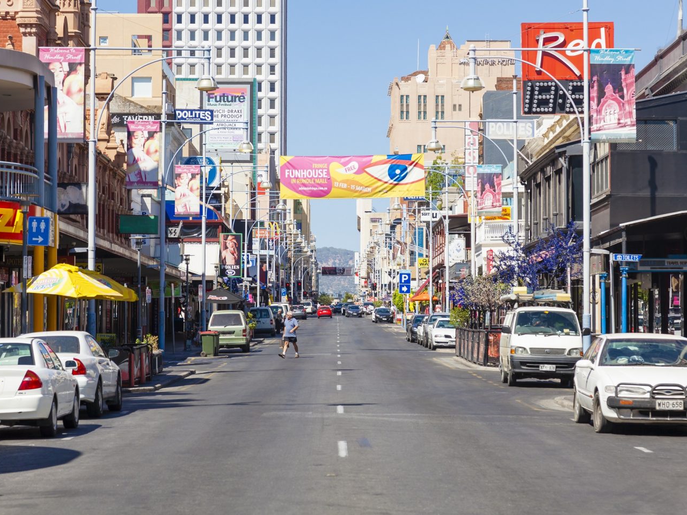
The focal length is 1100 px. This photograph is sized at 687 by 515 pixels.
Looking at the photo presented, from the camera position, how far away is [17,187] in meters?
27.8

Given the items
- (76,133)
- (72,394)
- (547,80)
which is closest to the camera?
(72,394)

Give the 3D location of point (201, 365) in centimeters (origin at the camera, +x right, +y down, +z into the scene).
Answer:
(-520, 394, 4023)

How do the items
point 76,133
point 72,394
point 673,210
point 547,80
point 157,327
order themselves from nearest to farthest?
point 72,394 → point 76,133 → point 673,210 → point 547,80 → point 157,327

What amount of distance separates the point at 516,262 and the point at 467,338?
3.60m

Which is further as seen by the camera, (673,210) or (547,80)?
(547,80)

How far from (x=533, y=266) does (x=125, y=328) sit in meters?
26.9

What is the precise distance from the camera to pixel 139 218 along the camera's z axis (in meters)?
38.1

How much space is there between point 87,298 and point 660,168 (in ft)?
63.7

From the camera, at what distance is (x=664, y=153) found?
36.1 m

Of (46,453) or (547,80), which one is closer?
(46,453)

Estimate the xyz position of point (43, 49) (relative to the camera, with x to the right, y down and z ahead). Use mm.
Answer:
(-7668, -5311, 28010)

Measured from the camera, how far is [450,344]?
52150 millimetres

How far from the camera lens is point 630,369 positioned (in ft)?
55.9

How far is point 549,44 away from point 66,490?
37.0m

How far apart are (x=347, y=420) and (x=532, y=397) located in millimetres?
7712

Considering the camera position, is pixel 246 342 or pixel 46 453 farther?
pixel 246 342

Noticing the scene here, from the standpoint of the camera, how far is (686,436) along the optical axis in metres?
16.9

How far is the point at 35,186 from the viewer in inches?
1106

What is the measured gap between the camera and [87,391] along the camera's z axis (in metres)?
19.6

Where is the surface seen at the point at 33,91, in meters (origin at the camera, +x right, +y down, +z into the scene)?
(-8.00, -4.29, 28.31)

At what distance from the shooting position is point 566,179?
4226 centimetres

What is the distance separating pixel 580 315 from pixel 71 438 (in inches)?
1214
